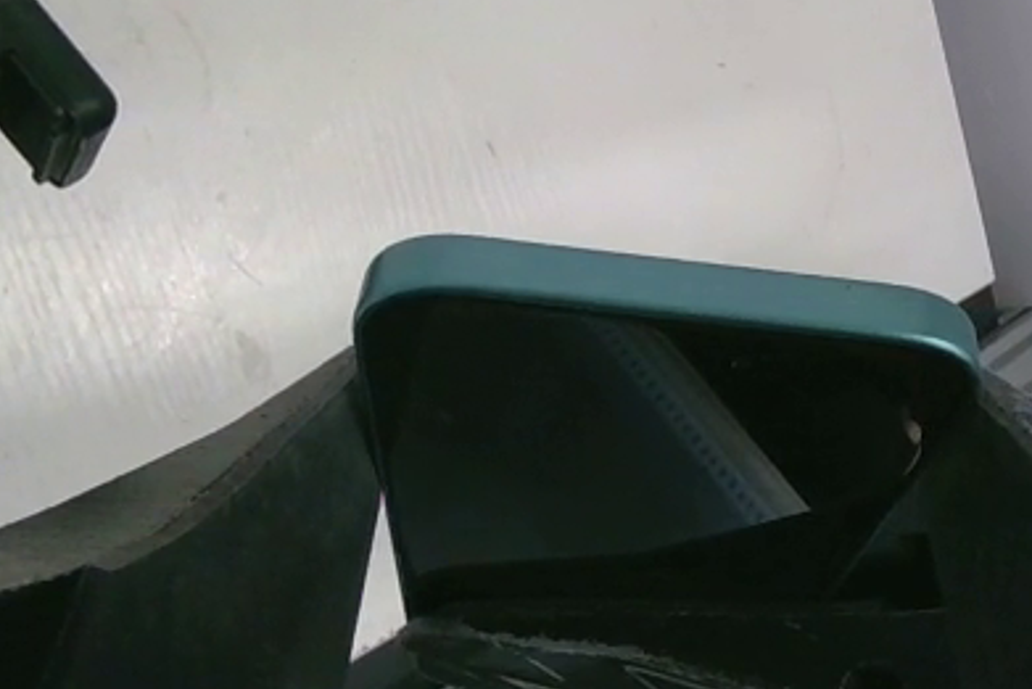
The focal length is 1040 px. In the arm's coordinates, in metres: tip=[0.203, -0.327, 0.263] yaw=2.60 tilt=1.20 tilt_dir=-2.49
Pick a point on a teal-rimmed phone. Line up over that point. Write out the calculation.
Teal-rimmed phone: pixel (611, 442)
Where the gripper would land: (655, 367)
Error right in the picture ~ -0.012 m
Error up in the picture ~ -0.011 m
Picture right, in the arm's axes = (cos(yaw), sin(yaw)) = (cos(2.60), sin(2.60)) = (-0.857, 0.516)
Picture up, in the arm's axes = (-sin(yaw), cos(yaw)) = (-0.516, -0.857)
Move = error right * picture right + error up * picture up = -0.012 * (-0.857, 0.516) + (-0.011) * (-0.516, -0.857) = (0.016, 0.003) m
New position = tip + move = (0.203, -0.327) + (0.016, 0.003) = (0.219, -0.324) m
Distance to move = sqrt(0.016**2 + 0.003**2) = 0.016 m
Lined up before the move (within 0.02 m)? 0.016 < 0.02, so yes
